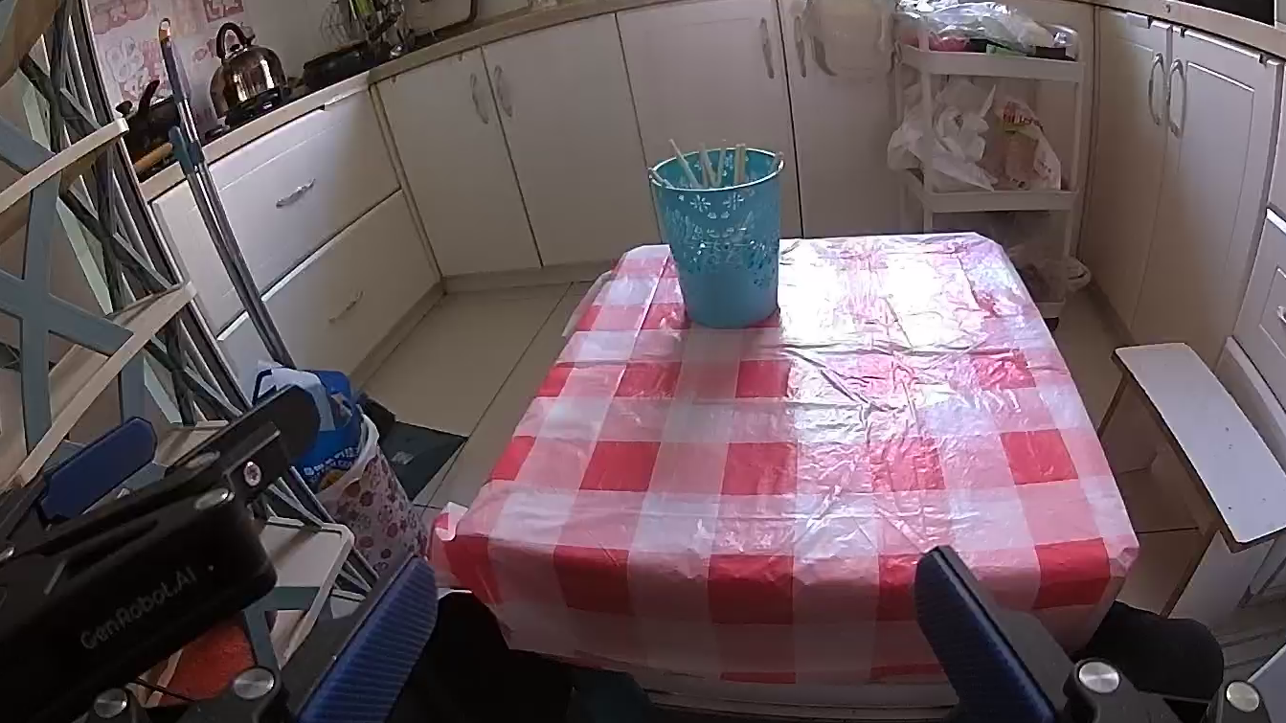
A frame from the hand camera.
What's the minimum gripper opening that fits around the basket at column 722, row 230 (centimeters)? 11.1 centimeters.
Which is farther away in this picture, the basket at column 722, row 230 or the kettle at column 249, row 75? The kettle.
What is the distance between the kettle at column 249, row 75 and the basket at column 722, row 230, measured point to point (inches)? 61.8 inches.
